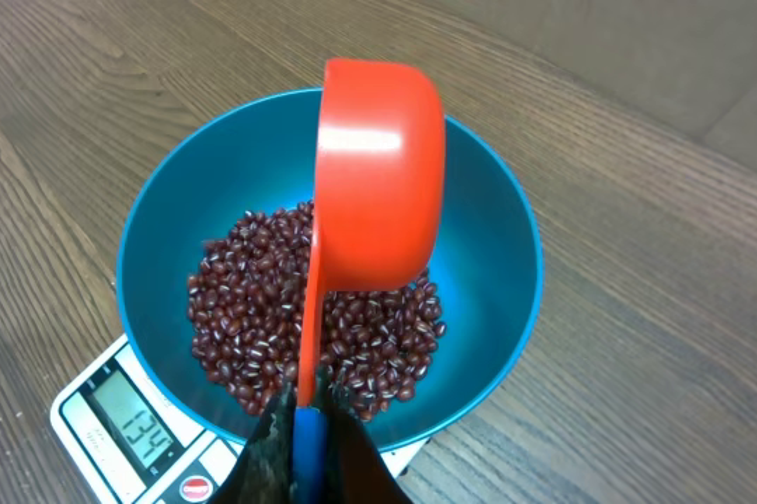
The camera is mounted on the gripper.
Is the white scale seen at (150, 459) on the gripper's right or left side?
left

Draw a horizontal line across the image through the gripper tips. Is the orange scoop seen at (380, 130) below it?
no

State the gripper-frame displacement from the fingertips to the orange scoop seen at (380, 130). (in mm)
13 right; 53 up; 30 forward

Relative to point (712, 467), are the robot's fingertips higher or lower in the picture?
higher

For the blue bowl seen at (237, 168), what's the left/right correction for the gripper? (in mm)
45 left

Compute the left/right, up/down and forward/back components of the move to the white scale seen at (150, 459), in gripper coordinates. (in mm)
85 left; 116 down; 88 forward

